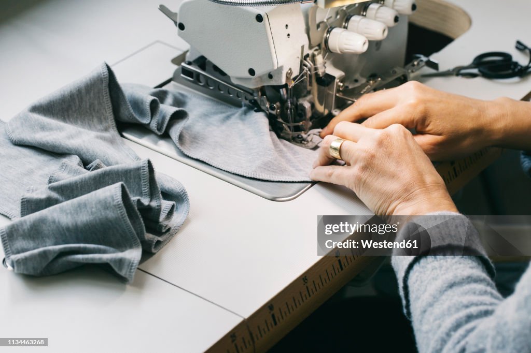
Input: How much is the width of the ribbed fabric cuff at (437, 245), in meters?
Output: Around 0.08 meters
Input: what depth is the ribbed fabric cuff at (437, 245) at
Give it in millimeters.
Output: Around 789 millimeters
